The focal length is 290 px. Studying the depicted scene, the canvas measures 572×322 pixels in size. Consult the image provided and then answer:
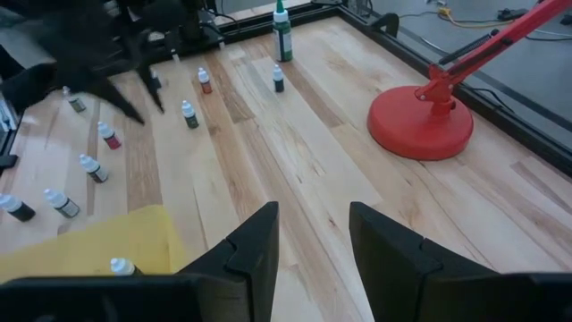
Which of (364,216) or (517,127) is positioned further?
(517,127)

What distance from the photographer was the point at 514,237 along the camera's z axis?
0.317 metres

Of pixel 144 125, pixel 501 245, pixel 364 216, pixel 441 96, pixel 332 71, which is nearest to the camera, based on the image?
pixel 364 216

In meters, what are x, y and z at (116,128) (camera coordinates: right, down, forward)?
(-0.299, -0.060, 0.506)

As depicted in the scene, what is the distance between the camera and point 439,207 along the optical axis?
0.350 m

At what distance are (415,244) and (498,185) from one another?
1.234ft

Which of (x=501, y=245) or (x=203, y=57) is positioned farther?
(x=203, y=57)

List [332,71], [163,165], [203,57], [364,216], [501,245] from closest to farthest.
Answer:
[364,216] < [501,245] < [163,165] < [332,71] < [203,57]

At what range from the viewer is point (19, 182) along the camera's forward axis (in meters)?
0.435

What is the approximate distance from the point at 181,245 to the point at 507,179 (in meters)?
0.416

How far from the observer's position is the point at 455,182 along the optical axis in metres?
0.374

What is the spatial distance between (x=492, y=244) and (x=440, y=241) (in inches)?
2.15

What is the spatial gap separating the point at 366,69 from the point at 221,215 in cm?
39.9

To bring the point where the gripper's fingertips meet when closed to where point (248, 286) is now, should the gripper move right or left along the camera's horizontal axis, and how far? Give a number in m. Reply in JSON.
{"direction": "left", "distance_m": 0.018}

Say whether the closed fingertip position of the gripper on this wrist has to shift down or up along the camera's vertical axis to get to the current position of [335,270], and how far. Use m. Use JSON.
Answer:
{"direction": "down", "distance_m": 0.097}

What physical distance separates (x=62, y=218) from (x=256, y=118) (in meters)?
0.309

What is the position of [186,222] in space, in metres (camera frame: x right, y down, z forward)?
(-0.127, 0.075, 0.365)

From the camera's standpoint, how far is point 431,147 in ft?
1.276

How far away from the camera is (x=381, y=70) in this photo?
22.12 inches

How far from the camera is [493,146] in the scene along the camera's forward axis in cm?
40.8

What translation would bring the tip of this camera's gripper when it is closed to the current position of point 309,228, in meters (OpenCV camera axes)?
(0.016, 0.060, 0.237)

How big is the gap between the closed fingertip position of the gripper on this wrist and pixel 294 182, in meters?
0.284

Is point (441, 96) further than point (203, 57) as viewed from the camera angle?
No

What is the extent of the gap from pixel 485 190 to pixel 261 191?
0.284 m

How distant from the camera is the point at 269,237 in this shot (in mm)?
78

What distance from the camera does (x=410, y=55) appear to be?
558mm

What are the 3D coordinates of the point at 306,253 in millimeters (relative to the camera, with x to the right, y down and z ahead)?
(21, 102, 325)
